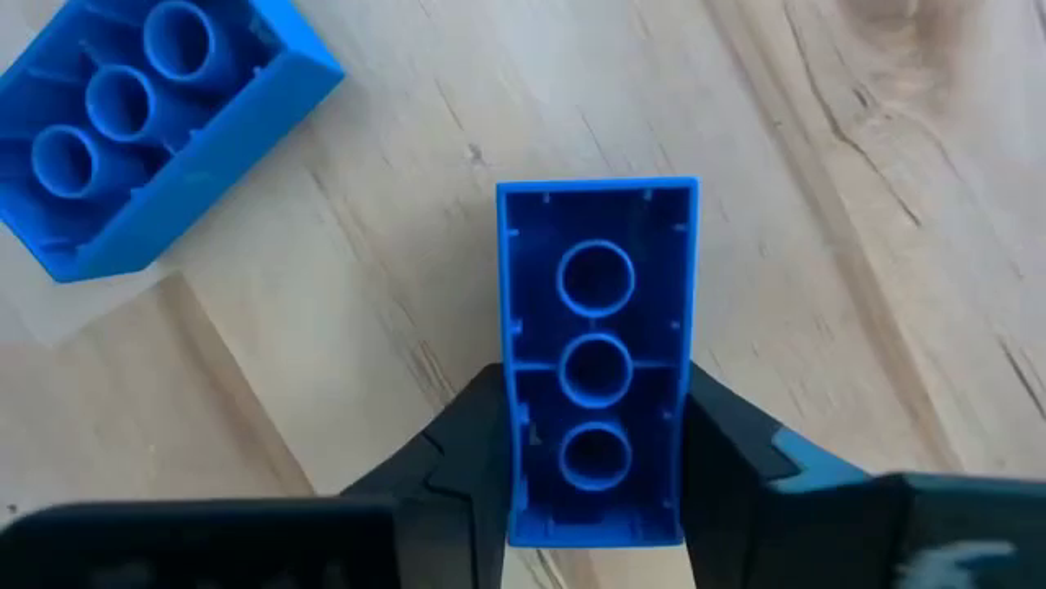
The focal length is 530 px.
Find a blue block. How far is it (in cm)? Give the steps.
Location: (597, 236)
Opposite edges: (505, 366), (688, 361)
Apparent size = sqrt((688 - 505)**2 + (366 - 361)**2) = 183 px
Physical size ~ 2.9 cm
Depth = focal length * physical size / apparent size = 530 * 2.9 / 183 = 8.4 cm
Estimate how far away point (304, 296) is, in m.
0.110
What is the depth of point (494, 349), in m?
0.107
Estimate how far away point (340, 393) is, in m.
0.113
